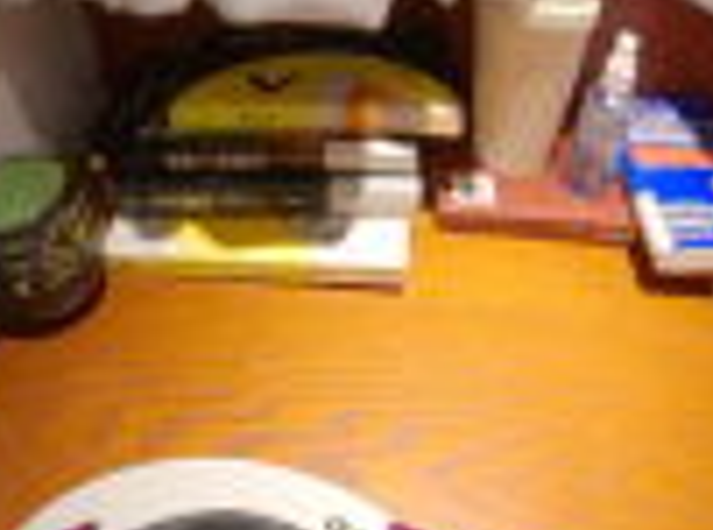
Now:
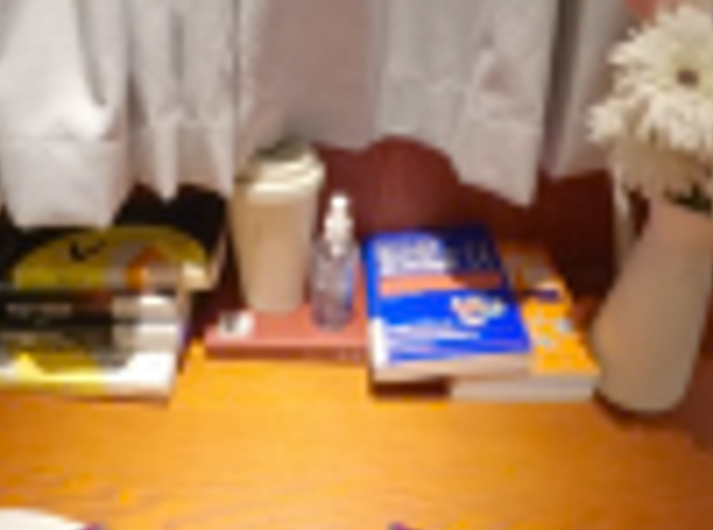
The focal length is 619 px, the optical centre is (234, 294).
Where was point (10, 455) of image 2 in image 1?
[184, 371]
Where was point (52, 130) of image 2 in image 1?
out of view
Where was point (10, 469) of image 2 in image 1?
[187, 392]
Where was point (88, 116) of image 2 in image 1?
out of view
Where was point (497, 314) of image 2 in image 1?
out of view
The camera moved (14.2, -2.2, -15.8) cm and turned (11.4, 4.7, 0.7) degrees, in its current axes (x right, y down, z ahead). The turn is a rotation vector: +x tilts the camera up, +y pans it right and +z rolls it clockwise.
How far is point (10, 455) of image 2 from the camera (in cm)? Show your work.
Match in image 1: (184, 371)
Lens distortion: too large to triangulate
Depth ≈ 52.4 cm
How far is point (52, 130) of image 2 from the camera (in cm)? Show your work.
Match in image 1: out of view, so can't triangulate
Depth ≈ 42.5 cm
